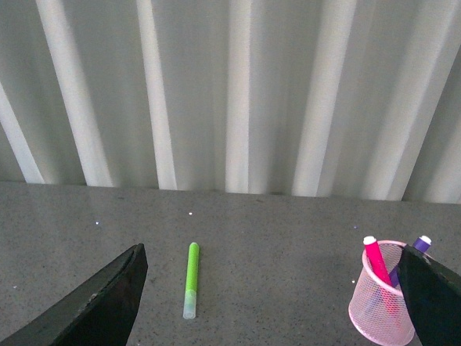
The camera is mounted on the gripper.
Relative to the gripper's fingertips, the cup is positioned 15.3 centimetres right, 22.2 centimetres down and 16.6 centimetres forward.
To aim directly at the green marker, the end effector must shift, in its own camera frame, down.
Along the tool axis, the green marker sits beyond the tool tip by 24.8 centimetres.
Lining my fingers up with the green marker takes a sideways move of 7.8 centimetres left.
